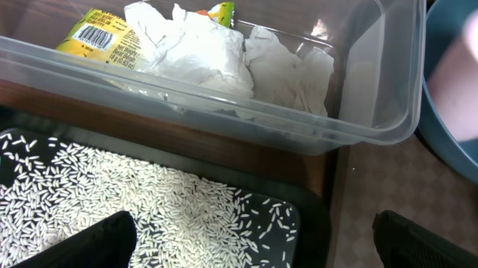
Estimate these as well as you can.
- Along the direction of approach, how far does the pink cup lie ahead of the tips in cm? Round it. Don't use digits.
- eleven centimetres
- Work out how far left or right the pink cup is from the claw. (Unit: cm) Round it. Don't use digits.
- right by fifteen centimetres
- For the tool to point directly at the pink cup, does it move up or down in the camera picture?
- up
